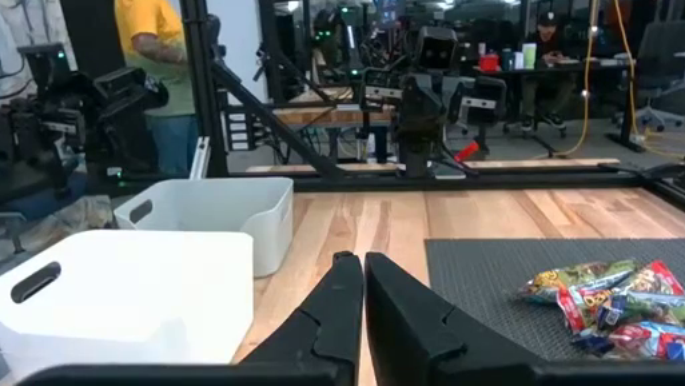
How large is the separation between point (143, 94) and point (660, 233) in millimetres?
808

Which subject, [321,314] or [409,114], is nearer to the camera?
[321,314]

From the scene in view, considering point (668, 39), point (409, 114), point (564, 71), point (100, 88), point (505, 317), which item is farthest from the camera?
point (668, 39)

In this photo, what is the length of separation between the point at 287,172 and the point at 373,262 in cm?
76.5

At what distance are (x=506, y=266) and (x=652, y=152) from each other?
4.303 m

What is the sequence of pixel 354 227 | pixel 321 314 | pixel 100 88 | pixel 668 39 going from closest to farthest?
pixel 321 314 → pixel 354 227 → pixel 100 88 → pixel 668 39

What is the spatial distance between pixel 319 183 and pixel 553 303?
1.516 feet

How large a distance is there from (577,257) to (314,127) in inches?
55.97

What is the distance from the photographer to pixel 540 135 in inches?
190.41

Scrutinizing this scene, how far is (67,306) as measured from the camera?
0.397 metres

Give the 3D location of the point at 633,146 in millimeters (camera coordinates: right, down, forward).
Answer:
(2758, -442, 4212)

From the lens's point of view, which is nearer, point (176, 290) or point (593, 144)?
point (176, 290)

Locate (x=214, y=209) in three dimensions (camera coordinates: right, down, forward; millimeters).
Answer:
(-180, 22, 604)

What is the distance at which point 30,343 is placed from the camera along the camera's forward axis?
0.319 metres

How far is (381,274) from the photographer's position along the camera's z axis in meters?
0.090

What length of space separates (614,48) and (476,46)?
1.337m

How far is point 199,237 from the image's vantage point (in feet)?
1.352

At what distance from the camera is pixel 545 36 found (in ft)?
14.567

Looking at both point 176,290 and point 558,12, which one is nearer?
point 176,290

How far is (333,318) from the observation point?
0.230 feet

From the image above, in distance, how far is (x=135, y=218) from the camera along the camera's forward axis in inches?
20.93

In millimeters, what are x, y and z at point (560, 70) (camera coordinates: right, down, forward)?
(1994, -1127, 4078)

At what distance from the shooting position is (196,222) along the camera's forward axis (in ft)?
1.986
